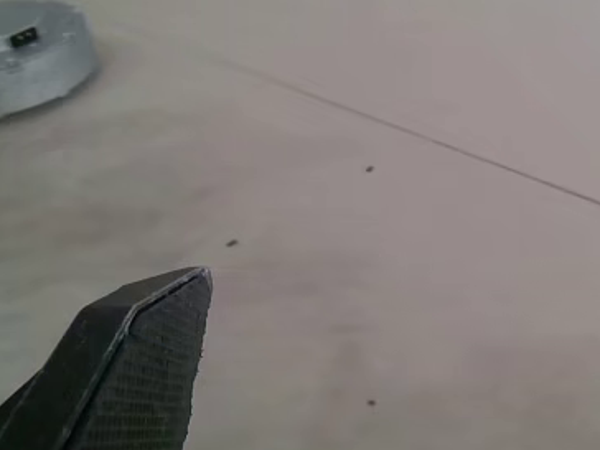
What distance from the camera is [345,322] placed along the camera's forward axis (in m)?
0.205

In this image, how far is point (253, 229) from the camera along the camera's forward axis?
24.7 centimetres

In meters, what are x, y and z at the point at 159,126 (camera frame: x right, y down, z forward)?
(-0.066, -0.047, 0.318)

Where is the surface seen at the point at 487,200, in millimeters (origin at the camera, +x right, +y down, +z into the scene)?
(70, -9, 238)

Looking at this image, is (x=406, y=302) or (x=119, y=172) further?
(x=119, y=172)

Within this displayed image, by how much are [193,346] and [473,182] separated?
0.174 meters

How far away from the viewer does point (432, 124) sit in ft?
0.929

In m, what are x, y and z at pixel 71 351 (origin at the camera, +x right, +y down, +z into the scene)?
(-0.024, 0.014, 0.072)

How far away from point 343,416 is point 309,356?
0.023m

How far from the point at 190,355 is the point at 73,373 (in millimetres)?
28

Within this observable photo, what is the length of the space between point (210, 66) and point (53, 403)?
1.022 feet

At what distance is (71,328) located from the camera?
0.248 ft

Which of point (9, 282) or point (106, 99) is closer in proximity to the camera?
point (9, 282)

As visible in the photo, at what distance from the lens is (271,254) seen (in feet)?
0.769

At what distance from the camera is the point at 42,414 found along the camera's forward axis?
0.213 feet

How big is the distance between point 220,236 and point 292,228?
27 mm

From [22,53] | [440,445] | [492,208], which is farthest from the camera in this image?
[22,53]

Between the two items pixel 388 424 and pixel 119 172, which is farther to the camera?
pixel 119 172

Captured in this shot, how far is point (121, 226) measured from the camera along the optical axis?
0.857 ft

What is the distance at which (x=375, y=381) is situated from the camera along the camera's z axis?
186mm

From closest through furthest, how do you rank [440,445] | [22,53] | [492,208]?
[440,445], [492,208], [22,53]

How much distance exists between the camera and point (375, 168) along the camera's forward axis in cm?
26.3
